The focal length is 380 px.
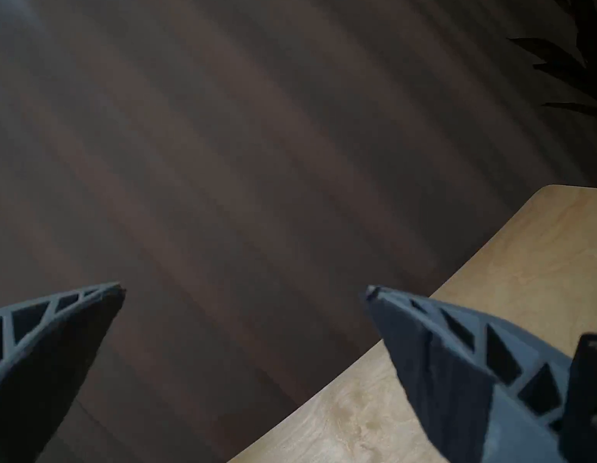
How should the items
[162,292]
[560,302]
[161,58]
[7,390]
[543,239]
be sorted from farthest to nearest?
[162,292] → [161,58] → [543,239] → [560,302] → [7,390]

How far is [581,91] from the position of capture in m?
0.853

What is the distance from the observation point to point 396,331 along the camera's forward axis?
0.102m

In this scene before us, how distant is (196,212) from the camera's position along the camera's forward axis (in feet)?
3.027

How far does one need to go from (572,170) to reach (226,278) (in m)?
0.934

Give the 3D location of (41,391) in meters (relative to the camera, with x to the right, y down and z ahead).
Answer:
(-0.052, 0.035, 0.070)

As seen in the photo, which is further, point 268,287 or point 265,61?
point 268,287

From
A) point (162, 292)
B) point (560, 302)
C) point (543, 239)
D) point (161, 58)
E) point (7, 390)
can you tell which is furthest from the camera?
point (162, 292)

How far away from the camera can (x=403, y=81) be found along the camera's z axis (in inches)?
34.74

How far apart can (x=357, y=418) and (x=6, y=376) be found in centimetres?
37.1

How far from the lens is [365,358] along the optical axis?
449 mm

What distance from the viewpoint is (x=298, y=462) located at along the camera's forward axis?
0.384 meters

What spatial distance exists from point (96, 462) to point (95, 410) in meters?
0.176

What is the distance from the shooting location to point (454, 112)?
0.901 meters

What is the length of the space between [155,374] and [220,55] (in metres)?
0.855

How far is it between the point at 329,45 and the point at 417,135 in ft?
0.992

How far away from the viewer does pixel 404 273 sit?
0.971 meters

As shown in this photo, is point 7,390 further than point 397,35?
No

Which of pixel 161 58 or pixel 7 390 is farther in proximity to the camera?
pixel 161 58

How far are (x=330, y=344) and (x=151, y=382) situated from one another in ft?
1.608

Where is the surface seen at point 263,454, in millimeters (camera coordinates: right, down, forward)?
(-36, 259, 433)

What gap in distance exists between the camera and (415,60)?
0.875 metres

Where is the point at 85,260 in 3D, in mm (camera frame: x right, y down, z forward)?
(-558, 86, 927)
